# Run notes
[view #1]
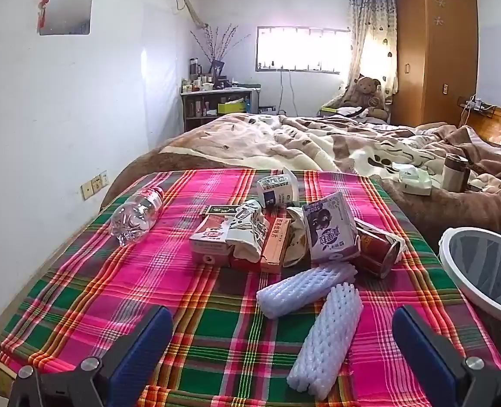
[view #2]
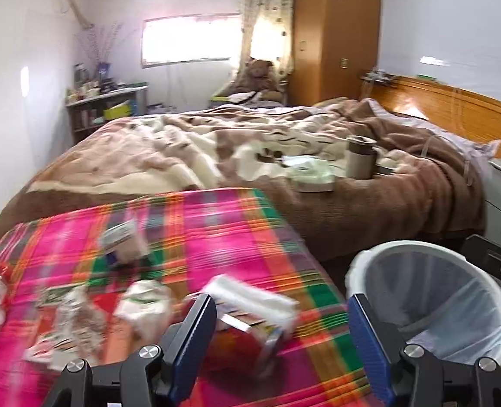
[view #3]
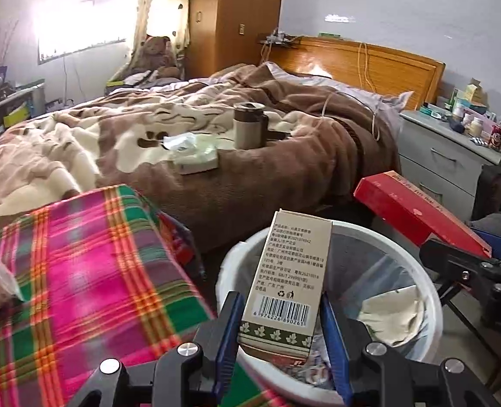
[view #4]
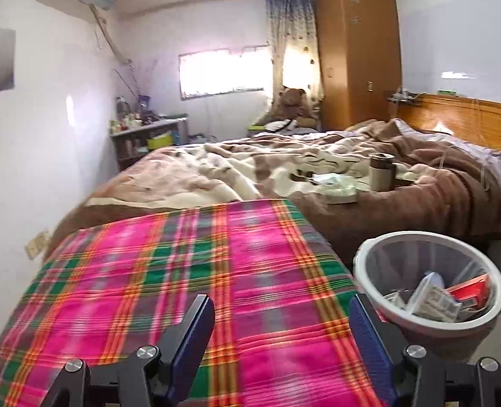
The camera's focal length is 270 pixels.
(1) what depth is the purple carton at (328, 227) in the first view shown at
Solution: Approximately 28.1 centimetres.
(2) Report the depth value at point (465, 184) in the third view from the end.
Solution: About 73.0 centimetres from the camera.
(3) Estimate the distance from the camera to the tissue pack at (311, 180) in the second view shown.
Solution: Close to 65.3 centimetres.
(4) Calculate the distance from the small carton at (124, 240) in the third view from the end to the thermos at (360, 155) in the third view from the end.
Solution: They're about 66.3 centimetres apart.
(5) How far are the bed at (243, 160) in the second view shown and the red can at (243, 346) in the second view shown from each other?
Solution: I get 65.4 centimetres.
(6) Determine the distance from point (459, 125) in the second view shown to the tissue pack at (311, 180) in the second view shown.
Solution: Estimated: 116.0 centimetres.
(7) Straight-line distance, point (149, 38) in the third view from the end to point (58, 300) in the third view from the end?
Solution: About 273.9 centimetres.
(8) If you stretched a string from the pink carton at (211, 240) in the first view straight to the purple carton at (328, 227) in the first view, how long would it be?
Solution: Looks like 13.5 centimetres.
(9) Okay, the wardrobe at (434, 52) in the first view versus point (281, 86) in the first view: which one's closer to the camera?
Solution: That's the wardrobe at (434, 52) in the first view.
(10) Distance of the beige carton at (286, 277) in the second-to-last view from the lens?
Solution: About 11.1 centimetres.
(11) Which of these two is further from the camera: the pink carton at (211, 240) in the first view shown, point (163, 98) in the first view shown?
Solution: Point (163, 98) in the first view shown, I'd say.
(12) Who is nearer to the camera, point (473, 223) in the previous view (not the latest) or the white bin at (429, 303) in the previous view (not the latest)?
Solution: the white bin at (429, 303) in the previous view (not the latest)
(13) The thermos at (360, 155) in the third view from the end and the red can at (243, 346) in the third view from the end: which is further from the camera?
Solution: The more distant is the thermos.
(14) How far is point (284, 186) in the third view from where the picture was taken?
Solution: 66.9 centimetres, roughly.
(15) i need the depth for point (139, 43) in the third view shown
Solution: 197.8 centimetres, roughly.
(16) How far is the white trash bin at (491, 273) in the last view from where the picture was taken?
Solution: It's 27.3 centimetres away.
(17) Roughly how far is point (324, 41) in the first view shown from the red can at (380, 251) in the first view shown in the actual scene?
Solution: Roughly 283.7 centimetres in a straight line.
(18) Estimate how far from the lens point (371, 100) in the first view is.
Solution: Its depth is about 232.7 centimetres.
